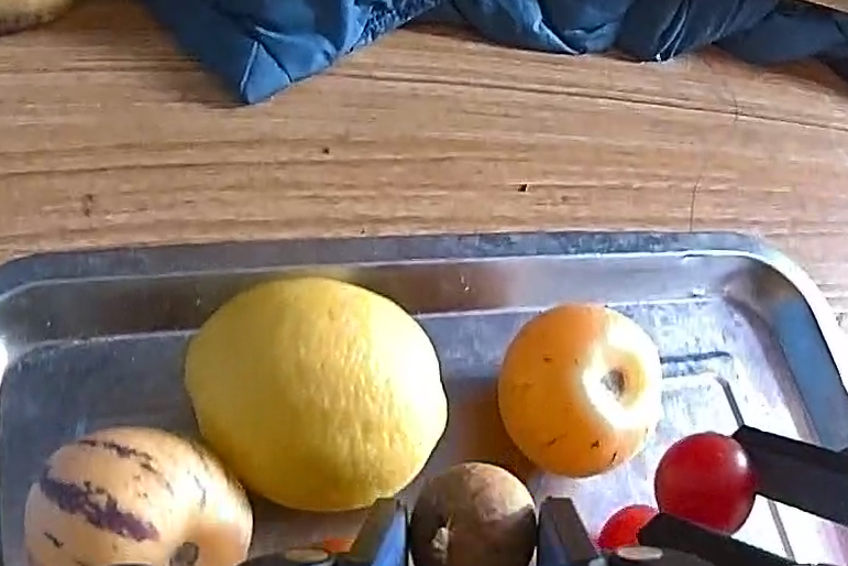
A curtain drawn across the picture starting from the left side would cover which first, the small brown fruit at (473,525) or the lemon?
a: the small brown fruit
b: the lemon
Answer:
b
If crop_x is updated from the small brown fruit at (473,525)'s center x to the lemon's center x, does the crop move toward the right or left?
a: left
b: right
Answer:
a
